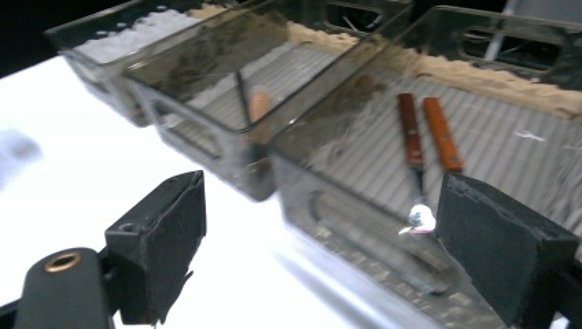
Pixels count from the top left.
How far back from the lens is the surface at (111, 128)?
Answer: ~0.338m
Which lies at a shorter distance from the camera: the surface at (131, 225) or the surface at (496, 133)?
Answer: The surface at (131, 225)
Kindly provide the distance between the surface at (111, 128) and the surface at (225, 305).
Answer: ~0.256m
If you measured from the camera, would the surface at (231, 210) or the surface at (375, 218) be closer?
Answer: The surface at (375, 218)
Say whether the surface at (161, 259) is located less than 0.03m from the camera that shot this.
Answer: No
